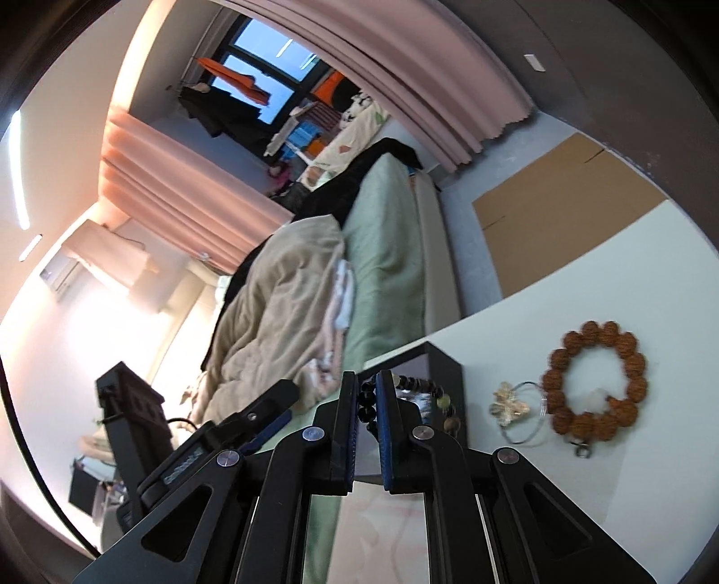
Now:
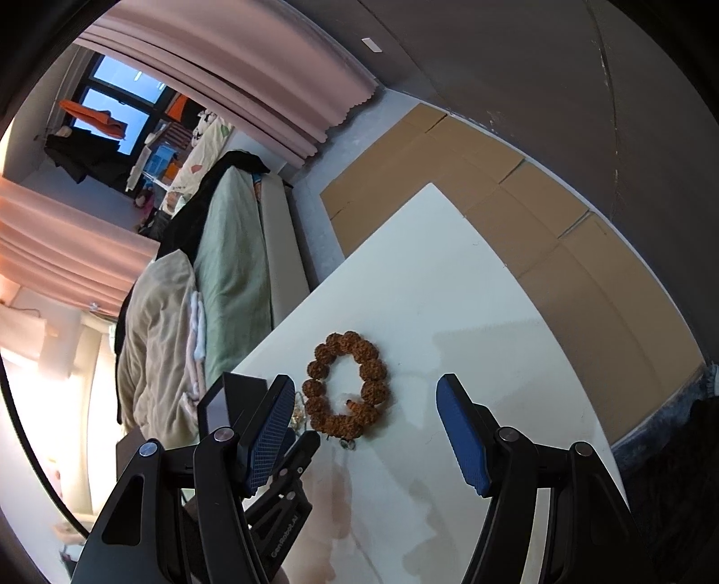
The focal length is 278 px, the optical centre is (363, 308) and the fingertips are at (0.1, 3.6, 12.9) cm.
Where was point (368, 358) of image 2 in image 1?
[635, 353]
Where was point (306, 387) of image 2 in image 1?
[550, 377]
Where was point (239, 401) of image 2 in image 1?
[440, 377]
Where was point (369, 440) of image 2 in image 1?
[612, 446]
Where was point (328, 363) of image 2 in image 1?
[572, 354]
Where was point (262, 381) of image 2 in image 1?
[459, 366]
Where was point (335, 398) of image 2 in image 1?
[577, 396]
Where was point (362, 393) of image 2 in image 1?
[628, 390]
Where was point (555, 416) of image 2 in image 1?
out of view
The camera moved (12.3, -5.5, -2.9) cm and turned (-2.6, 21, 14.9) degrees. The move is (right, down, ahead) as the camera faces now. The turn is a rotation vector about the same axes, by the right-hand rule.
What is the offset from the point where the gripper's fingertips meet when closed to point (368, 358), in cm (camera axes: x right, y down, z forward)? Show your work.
Match in image 1: (635, 353)
Lens distortion: too large to triangulate
Depth by eye: about 20.0 cm
Right of the camera = (x - centre x) * depth / focal length = (368 - 363) * 20.0 / 278 = 0.4 cm
Down from the camera = (y - centre y) * depth / focal length = (358 - 308) * 20.0 / 278 = 3.6 cm
From the fingertips = (right, down, depth) - fingertips = (0.4, 3.6, 20.0) - (0.1, 3.6, 12.9) = (0.3, 0.0, 7.1) cm
Would the fingertips close on that exact spot? no
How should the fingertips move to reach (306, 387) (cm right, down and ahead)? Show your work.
Match in image 1: (550, 377)
Lens distortion: too large to triangulate
Depth by eye: about 22.8 cm
Right of the camera: about -4.9 cm
Down from the camera: about 6.8 cm
From the fingertips = (right, down, depth) - fingertips = (-4.9, 6.8, 22.8) - (0.1, 3.6, 12.9) = (-5.0, 3.2, 9.9) cm
Would the fingertips close on that exact spot? no
